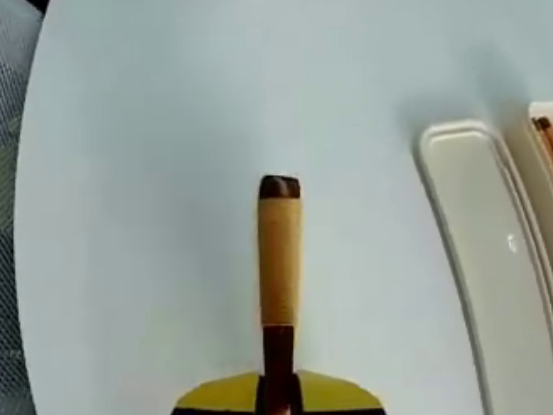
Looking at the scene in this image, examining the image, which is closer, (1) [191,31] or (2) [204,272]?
(2) [204,272]

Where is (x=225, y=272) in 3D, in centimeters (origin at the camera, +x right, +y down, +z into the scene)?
(-2.1, 2.7, 14.5)

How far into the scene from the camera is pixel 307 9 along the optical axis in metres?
0.20

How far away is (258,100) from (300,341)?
116mm

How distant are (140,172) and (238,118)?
0.177 ft

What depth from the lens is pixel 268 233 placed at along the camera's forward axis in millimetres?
127

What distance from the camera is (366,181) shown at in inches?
6.38

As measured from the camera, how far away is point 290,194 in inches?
5.15

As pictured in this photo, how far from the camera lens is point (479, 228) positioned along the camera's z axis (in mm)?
154

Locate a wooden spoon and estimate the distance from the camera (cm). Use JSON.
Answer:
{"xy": [279, 328], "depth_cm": 11.9}

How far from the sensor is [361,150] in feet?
0.55

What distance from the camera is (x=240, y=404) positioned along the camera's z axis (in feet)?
0.28

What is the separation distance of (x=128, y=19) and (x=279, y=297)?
0.650ft

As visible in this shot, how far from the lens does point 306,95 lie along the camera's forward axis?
17.8cm

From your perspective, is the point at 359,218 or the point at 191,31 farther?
the point at 191,31

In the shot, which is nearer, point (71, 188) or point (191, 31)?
point (71, 188)

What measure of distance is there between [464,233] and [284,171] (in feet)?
0.30

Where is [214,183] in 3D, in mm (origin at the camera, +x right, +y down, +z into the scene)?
(-27, -11, 158)
